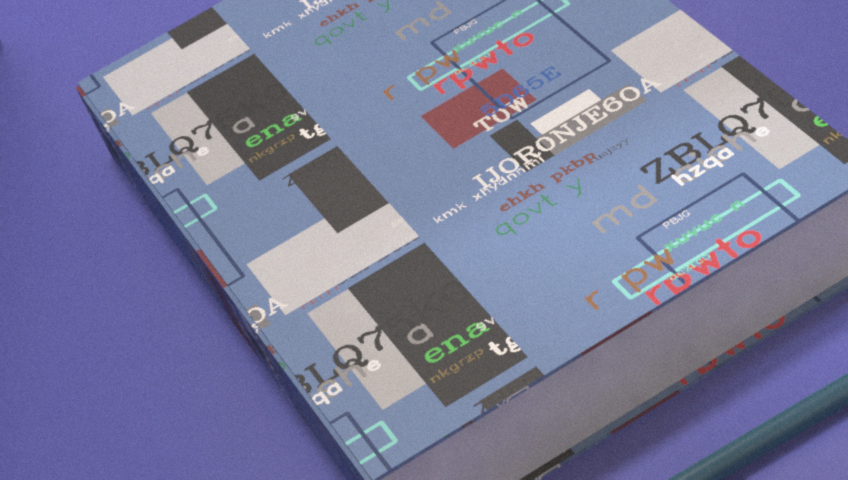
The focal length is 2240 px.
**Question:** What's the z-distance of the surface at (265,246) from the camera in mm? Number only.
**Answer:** 477

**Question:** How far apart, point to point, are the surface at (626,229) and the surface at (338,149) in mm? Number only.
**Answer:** 79

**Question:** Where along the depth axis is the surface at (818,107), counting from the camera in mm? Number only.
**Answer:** 492

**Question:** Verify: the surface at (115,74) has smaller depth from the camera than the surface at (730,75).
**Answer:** nope

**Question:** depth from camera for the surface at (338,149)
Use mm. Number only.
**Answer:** 494

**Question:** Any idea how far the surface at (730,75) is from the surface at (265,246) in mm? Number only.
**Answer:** 105

